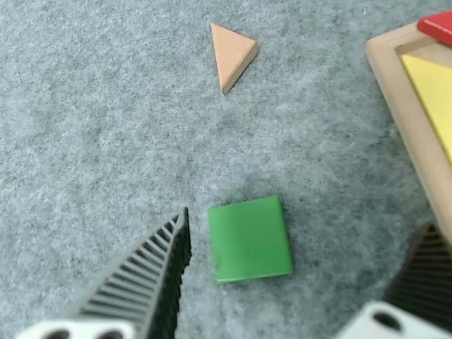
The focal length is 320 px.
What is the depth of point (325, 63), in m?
0.17
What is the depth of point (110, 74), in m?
0.21
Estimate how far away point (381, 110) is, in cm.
15.1
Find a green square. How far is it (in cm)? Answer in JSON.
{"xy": [248, 238], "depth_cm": 14.5}
